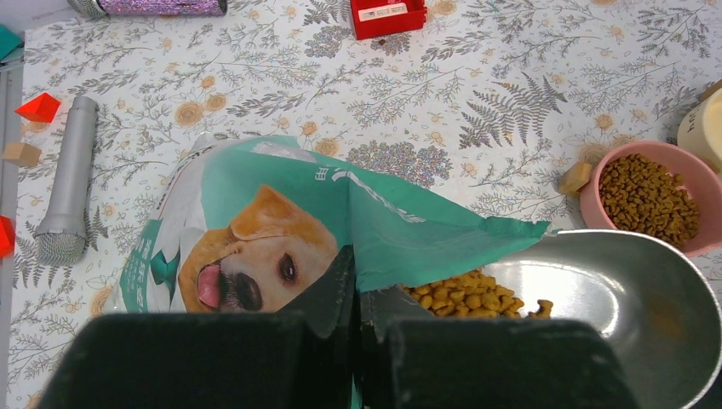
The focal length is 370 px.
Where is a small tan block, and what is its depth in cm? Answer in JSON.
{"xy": [577, 176], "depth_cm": 39.4}
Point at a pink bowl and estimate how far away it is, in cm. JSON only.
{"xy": [702, 185], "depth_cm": 37.9}
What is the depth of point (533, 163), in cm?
44.7
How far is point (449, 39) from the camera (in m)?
0.515
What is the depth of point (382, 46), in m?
0.520
